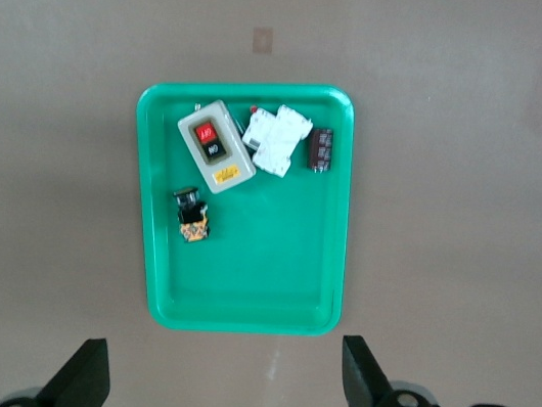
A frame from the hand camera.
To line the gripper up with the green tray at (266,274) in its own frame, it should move 2.9 centimetres right and 8.2 centimetres down.
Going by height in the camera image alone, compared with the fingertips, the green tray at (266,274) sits higher.
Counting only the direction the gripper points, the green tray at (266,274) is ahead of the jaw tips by 38.1 centimetres.
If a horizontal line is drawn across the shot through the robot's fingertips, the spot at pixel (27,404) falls below it.
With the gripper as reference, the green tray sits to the right.
